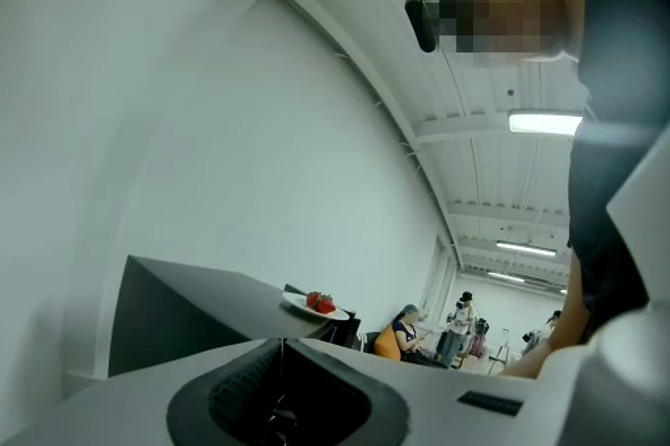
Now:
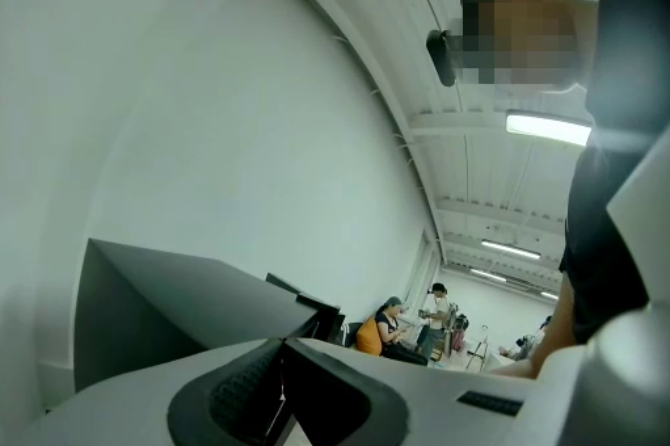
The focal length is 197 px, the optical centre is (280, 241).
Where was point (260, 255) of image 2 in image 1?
[279, 266]
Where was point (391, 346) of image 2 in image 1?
[410, 355]
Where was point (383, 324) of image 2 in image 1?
[400, 333]
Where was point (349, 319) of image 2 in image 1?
[366, 327]
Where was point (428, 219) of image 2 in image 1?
[441, 225]
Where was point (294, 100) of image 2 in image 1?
[302, 119]
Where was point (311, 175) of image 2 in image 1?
[322, 189]
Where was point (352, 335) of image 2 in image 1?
[369, 344]
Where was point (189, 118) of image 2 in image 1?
[207, 143]
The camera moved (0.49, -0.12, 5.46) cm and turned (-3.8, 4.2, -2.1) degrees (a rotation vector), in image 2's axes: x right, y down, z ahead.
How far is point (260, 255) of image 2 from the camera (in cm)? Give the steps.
In image 1: (279, 266)
Lens distortion: small
With the camera's turn undone = (279, 266) rotated by (3.8, -4.2, 2.1) degrees = (264, 253)
Parallax in x = 264 - 260 = 4 px, too small to triangulate
Depth by eye ≈ 103.6 cm
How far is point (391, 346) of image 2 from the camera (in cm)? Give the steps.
In image 1: (410, 355)
Lens distortion: too large to triangulate
Depth by eye ≈ 191.5 cm
